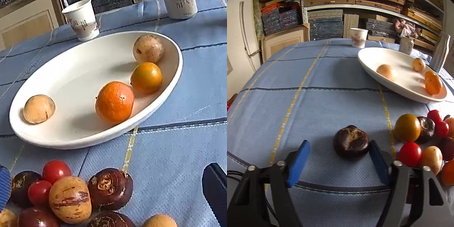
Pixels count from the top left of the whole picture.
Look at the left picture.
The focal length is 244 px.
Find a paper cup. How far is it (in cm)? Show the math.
Pixel: (81, 20)
Edges: (69, 25), (95, 16)
Size in the image = sqrt((95 - 69)^2 + (25 - 16)^2) = 28 px
Real size: about 6.1 cm
Depth = focal length * real size / size in the image = 244 * 6.1 / 28 = 53.2 cm
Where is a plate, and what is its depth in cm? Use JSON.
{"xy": [75, 82], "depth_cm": 39.9}
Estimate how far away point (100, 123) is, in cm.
29.0
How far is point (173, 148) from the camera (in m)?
0.23
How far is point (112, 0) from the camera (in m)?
1.36
